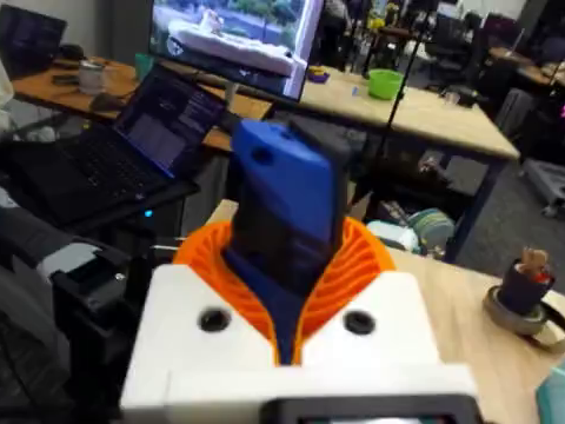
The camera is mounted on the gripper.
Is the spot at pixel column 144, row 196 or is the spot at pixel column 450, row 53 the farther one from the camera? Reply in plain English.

The spot at pixel column 450, row 53, it's more distant.

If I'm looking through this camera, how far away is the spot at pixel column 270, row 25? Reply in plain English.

Somewhere near 1.46 metres.

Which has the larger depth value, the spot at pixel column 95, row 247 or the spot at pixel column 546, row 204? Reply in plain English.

That's the spot at pixel column 546, row 204.

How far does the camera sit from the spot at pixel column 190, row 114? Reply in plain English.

Approximately 1.00 metres.

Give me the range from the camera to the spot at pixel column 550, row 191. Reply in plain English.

3.24 metres.

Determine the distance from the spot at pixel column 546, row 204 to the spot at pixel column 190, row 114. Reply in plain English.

roughly 3.29 metres

